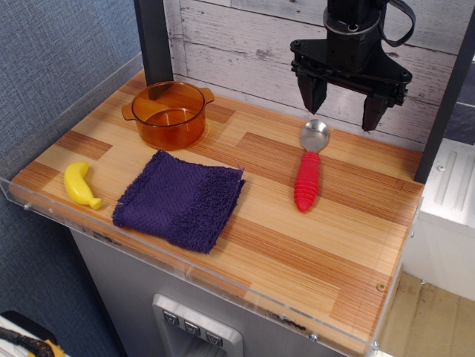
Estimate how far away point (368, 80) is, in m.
0.372
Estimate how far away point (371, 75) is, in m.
0.351
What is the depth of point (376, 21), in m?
0.318
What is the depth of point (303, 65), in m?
0.387
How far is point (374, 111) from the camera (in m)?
0.375
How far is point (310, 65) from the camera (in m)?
0.383
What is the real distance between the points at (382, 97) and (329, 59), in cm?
5.2
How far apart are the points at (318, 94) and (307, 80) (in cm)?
3.0
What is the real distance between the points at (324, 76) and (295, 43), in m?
0.038
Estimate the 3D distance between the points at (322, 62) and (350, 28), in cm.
5.1
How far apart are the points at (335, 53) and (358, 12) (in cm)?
4.8
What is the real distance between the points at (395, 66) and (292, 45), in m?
0.087
